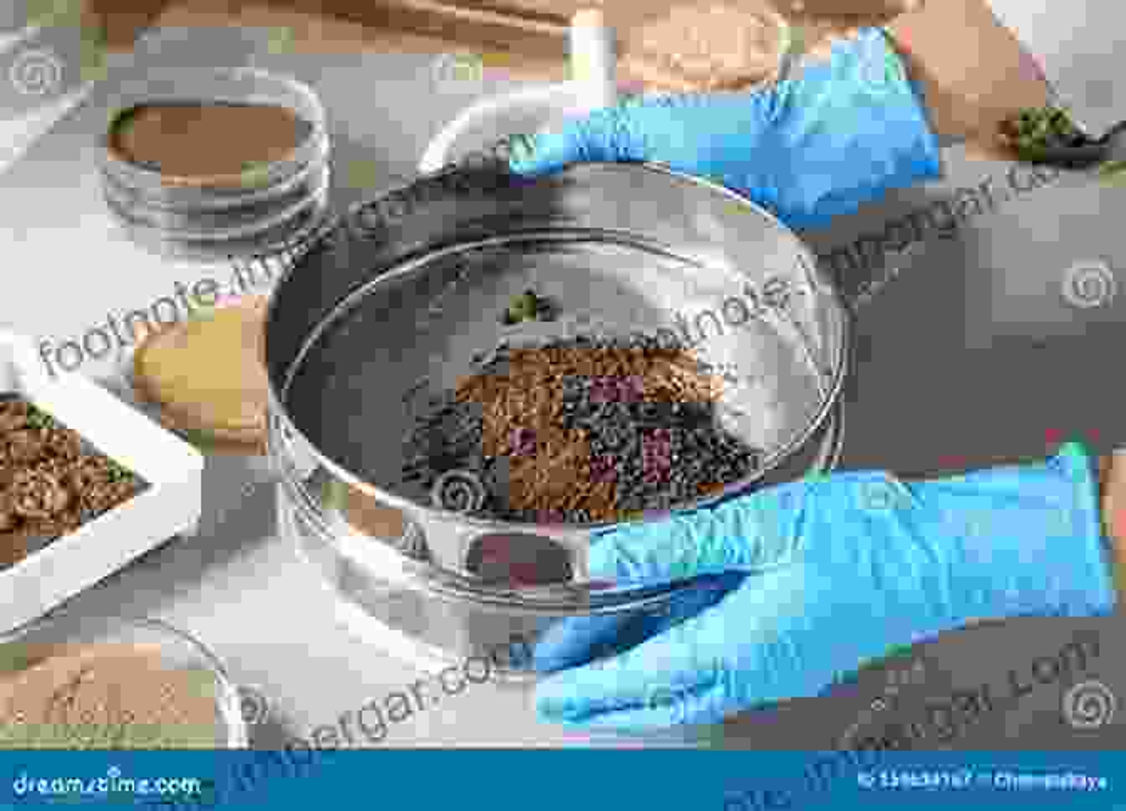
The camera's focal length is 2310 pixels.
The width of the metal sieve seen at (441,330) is 20.8 centimetres.
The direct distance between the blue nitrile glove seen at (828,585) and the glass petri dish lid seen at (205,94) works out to 37.4 centimetres.
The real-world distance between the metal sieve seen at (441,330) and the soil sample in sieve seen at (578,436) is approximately 9.0 centimetres.
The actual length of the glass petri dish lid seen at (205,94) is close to 9.3 centimetres.
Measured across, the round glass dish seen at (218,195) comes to 9.2 centimetres.
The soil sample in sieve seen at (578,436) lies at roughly 78.8 centimetres from the camera.
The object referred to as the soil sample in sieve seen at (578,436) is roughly 12.0 centimetres long.
